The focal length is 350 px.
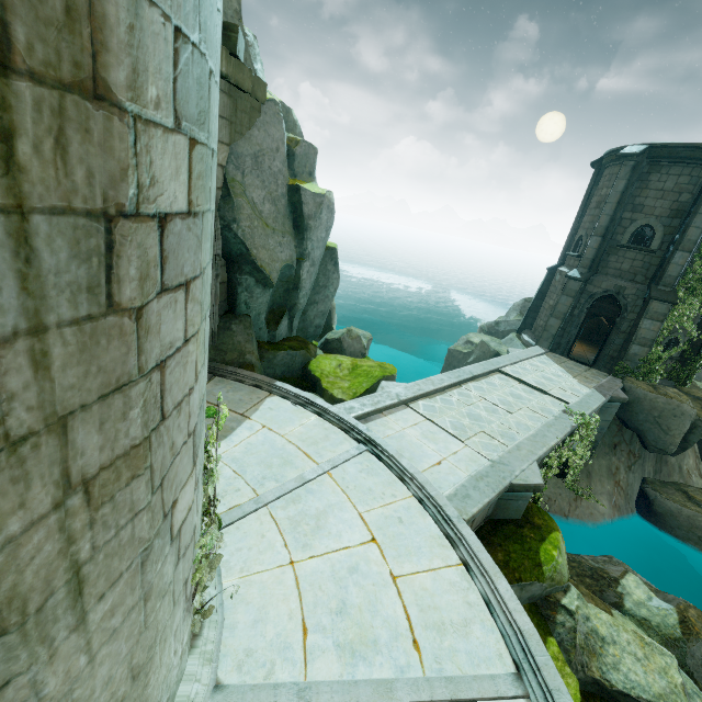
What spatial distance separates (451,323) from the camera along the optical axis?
75938 mm

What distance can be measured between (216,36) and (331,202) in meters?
10.4

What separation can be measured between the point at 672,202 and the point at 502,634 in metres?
18.4

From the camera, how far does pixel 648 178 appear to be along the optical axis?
15320 millimetres

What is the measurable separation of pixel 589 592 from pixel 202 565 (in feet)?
34.1

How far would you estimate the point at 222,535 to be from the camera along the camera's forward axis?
4.18 meters

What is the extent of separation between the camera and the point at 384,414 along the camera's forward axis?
9.76 m

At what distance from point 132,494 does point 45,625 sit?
58 centimetres

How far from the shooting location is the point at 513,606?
5.05 meters

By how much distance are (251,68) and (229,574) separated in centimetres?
1032

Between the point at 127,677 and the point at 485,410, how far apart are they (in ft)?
34.3

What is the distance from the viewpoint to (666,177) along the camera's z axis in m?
14.9

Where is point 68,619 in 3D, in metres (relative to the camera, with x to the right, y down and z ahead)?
(-1.34, 1.27, 1.66)

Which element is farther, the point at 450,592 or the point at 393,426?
the point at 393,426

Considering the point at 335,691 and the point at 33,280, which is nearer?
the point at 33,280

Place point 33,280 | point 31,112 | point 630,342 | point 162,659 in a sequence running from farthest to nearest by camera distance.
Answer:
point 630,342 → point 162,659 → point 33,280 → point 31,112

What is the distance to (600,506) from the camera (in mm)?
14984

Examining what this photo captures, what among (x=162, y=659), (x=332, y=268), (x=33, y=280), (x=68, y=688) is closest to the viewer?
(x=33, y=280)

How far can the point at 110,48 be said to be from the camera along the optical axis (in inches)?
45.8

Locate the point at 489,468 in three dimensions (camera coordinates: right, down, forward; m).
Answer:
(3.16, 2.69, 8.00)

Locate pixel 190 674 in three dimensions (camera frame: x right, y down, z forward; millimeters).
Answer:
(-1687, 3392, 3686)

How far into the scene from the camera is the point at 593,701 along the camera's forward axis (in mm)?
6449

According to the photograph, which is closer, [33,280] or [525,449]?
[33,280]
